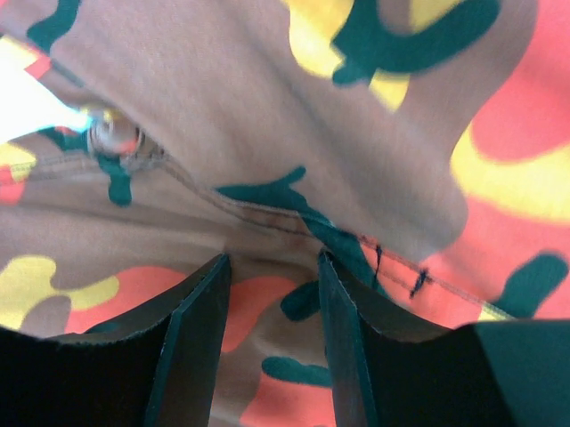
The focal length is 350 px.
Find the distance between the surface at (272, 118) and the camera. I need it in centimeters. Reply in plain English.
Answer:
From the lens, the surface at (272, 118) is about 12.6 cm away.
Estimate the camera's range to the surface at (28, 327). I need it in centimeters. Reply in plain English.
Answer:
The camera sees the surface at (28, 327) at a depth of 15.8 cm.
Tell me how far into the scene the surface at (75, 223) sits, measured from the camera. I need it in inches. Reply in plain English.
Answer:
The distance from the camera to the surface at (75, 223) is 5.9 in.
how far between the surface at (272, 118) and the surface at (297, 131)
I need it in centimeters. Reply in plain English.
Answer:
Between the surface at (272, 118) and the surface at (297, 131), the distance is 1.0 cm.
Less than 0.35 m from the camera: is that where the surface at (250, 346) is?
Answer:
Yes
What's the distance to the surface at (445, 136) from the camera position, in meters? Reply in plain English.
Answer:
In this image, the depth of the surface at (445, 136) is roughly 0.122 m.
